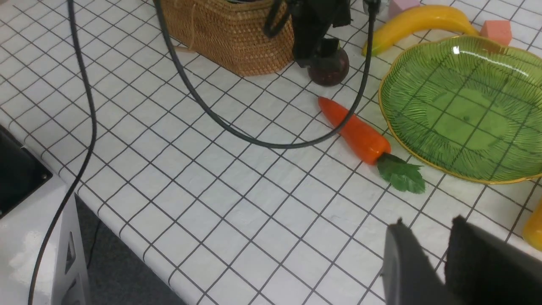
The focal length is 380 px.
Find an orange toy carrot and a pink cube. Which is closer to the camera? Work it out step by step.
Orange toy carrot: pixel (367, 142), depth ≈ 49.9 cm
Pink cube: pixel (496, 31), depth ≈ 58.4 cm
Comparison: 49.9 < 58.4
Closer to the camera: orange toy carrot
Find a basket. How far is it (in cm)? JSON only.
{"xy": [217, 26], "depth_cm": 56.1}
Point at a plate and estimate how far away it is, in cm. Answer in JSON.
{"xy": [460, 91], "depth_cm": 57.3}
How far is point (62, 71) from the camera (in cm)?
66.8
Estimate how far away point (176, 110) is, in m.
0.600
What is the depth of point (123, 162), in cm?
55.7
